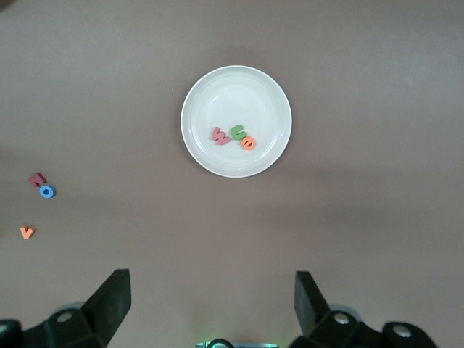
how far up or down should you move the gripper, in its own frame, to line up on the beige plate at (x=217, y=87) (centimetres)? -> 17.6 up
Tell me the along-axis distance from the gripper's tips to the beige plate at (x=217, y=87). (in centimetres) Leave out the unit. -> 35.7
